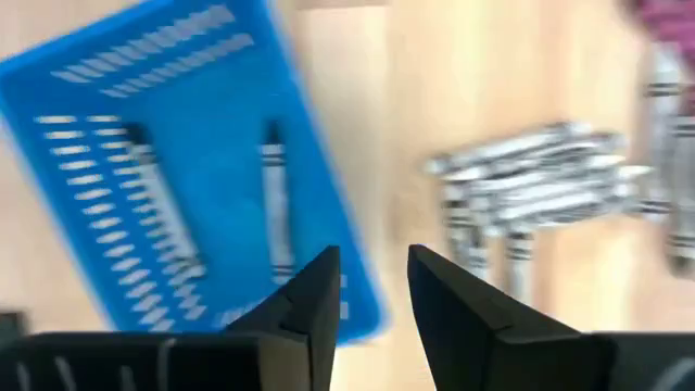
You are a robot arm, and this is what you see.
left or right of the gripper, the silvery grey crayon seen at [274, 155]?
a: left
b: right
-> a
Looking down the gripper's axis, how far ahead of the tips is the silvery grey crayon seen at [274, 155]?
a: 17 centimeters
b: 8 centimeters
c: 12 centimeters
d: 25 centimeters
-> b
